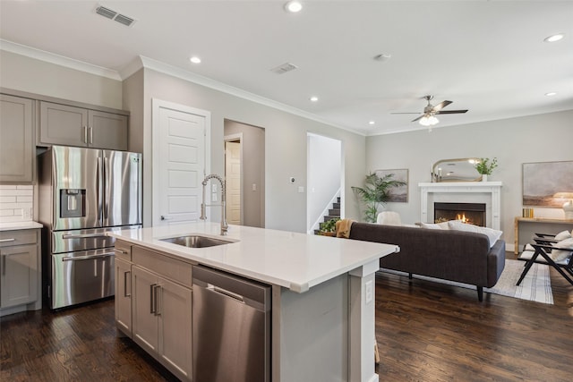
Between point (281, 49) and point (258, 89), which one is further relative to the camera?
point (258, 89)

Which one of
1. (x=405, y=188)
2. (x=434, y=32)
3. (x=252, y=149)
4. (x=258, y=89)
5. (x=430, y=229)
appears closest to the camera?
(x=434, y=32)

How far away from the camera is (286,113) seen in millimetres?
5664

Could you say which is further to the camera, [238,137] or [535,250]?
[238,137]

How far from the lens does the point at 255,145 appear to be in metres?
5.48

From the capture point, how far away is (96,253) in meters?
3.28

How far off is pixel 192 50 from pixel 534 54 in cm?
398

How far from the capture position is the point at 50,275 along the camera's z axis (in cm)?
306

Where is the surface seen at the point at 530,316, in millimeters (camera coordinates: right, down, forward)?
(2383, 1224, 2865)

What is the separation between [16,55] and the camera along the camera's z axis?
325cm

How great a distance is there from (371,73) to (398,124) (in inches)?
138

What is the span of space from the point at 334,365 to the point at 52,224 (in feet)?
10.1

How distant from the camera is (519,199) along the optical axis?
6.08 m

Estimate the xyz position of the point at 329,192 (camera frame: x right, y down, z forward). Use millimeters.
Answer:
(1249, 53, 8617)

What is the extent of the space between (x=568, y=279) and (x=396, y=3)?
12.7 feet

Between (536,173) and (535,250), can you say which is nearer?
(535,250)

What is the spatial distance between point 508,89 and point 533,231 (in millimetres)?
3126

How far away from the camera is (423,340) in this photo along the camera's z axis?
2.42 meters

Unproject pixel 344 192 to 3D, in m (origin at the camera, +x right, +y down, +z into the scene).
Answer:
(1.45, 0.05, 7.39)

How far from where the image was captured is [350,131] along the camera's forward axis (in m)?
7.54

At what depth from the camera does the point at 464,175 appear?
672 cm

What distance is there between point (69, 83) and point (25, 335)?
9.25ft

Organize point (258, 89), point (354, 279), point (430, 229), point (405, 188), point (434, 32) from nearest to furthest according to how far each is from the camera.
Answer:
point (354, 279) < point (434, 32) < point (430, 229) < point (258, 89) < point (405, 188)
